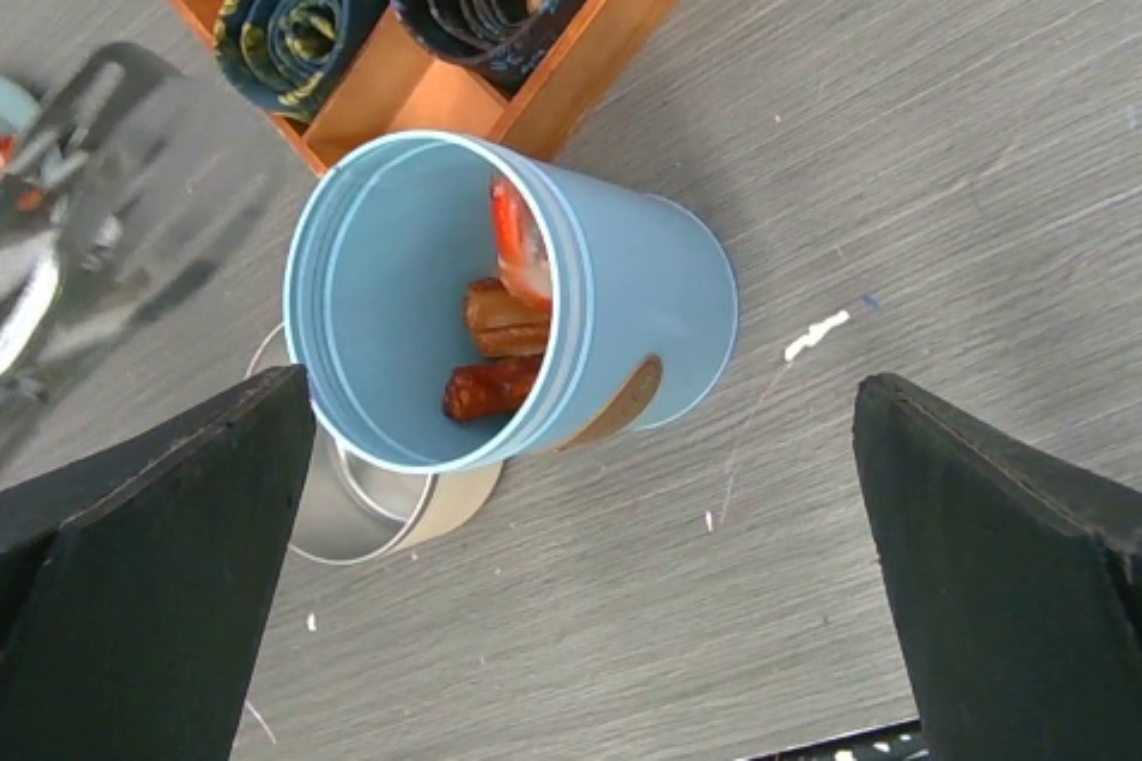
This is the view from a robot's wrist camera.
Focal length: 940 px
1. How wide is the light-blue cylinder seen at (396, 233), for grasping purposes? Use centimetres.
8.9 centimetres.
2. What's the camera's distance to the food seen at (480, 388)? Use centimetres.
34.3 centimetres.
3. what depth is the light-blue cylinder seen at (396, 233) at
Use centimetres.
33.4 centimetres.
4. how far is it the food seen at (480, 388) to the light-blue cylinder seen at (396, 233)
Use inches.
2.5 inches.
